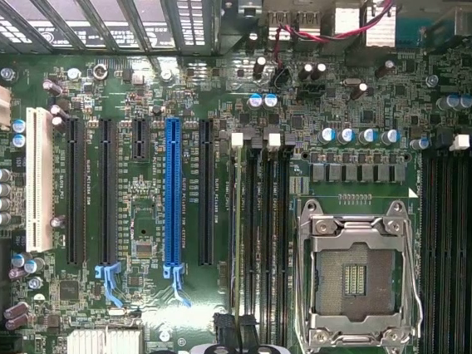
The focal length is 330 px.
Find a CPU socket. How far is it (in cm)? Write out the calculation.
Location: (356, 292)
Edge pixels: (357, 346), (359, 215)
Size in pixels = √((359 − 357)² + (346 − 215)²) = 131 px
Actual size ≈ 8.3 cm
Depth = focal length × actual size / size in pixels = 330 × 8.3 / 131 = 20.9 cm
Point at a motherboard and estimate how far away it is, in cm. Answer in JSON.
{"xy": [185, 191], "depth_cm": 20.8}
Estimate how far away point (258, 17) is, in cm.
18.9
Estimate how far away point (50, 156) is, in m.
0.202
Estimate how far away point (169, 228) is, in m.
0.200
